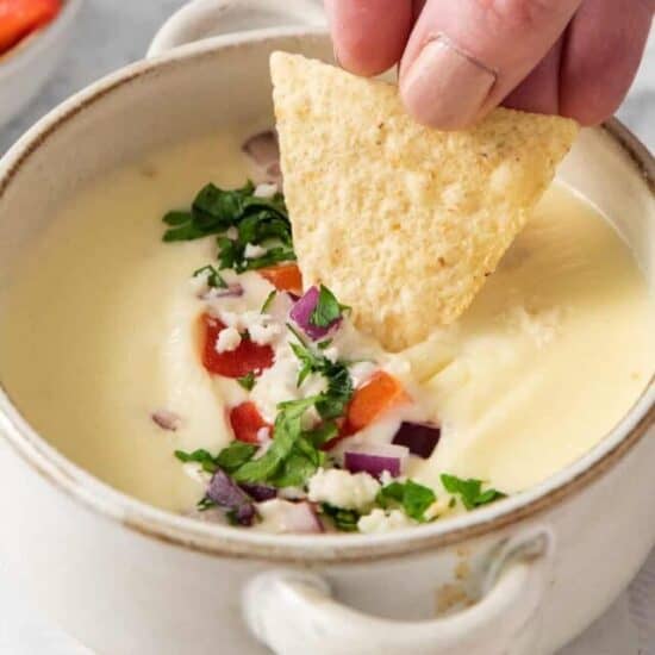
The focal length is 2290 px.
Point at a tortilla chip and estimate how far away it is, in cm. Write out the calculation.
Position in the image: (401, 195)
Opposite edges: (278, 131), (506, 248)
Span in pixels = sqrt((506 - 278)**2 + (248 - 131)**2) = 256 px
Physical span ~ 4.4 cm
Distance from the camera = focal length * physical span / span in pixels = 2290 * 4.4 / 256 = 39.4 cm
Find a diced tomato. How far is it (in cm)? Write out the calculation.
Position in the image: (232, 357)
Opposite edges: (204, 338), (269, 367)
Span in pixels = sqrt((269 - 204)**2 + (367 - 338)**2) = 71 px
Physical span ~ 1.2 cm
Distance from the camera = focal length * physical span / span in pixels = 2290 * 1.2 / 71 = 38.7 cm
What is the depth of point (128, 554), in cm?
33.8
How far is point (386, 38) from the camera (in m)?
0.393
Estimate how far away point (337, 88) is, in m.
0.398
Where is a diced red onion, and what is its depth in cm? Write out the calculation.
Position in the image: (376, 459)
Opposite edges: (343, 459), (406, 459)
Span in pixels = 406 - 343 = 63 px
Physical span ~ 1.0 cm
Distance from the camera = focal length * physical span / span in pixels = 2290 * 1.0 / 63 = 36.3 cm
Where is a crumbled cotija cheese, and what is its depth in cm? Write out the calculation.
Position in the image: (343, 488)
Opposite edges: (309, 485), (376, 492)
Span in pixels = sqrt((376 - 309)**2 + (492 - 485)**2) = 67 px
Physical span ~ 1.1 cm
Distance from the camera = focal length * physical span / span in pixels = 2290 * 1.1 / 67 = 37.6 cm
